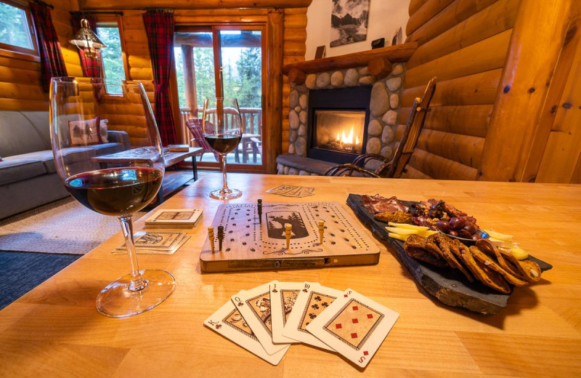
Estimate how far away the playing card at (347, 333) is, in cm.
34.4
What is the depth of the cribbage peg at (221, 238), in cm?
46.8
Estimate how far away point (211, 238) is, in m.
0.474
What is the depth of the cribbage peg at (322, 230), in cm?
50.3
